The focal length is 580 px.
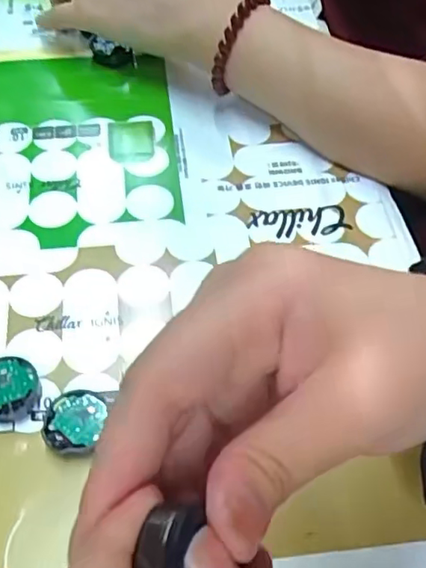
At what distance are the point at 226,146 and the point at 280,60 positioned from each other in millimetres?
59

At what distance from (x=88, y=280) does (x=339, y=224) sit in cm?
14.6

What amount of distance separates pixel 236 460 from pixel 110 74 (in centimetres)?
35.2

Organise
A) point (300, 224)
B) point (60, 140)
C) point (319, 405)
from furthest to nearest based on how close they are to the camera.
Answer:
1. point (60, 140)
2. point (300, 224)
3. point (319, 405)

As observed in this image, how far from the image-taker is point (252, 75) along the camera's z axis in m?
0.368

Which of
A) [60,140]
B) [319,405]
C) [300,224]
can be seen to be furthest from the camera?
[60,140]

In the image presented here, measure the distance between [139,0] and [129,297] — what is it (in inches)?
7.53

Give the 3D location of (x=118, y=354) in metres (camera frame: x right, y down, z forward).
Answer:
(-0.047, 0.035, 0.290)

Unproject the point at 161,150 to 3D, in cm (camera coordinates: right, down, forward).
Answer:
(-3.2, -8.3, 37.4)

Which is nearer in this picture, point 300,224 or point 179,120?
point 300,224

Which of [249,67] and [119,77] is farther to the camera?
[119,77]

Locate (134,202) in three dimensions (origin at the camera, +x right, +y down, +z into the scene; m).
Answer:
(-0.046, -0.047, 0.345)

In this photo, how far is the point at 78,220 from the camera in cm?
33.9

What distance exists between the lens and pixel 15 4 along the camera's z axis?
0.467m

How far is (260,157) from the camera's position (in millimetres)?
370

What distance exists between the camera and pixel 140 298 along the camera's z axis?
1.005 feet

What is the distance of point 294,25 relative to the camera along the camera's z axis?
0.356 metres

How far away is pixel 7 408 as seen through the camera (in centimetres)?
25.8

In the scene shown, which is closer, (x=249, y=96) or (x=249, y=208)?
(x=249, y=208)

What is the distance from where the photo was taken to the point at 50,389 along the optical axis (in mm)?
275

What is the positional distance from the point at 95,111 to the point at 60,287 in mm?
153

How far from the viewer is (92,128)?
385 mm

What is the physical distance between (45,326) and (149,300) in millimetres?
54
